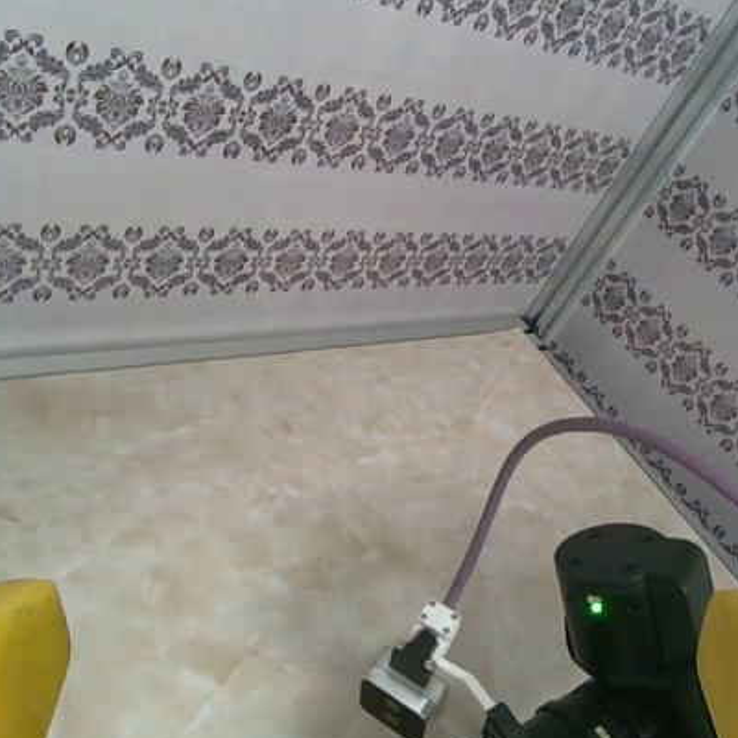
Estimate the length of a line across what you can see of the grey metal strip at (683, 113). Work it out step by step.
True span ~ 4.7 cm
Opposite edges: (666, 101), (703, 127)
Apparent span = sqrt((703 - 666)**2 + (127 - 101)**2) = 45 px
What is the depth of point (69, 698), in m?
0.390
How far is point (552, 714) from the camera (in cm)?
36.1
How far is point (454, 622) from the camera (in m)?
0.386
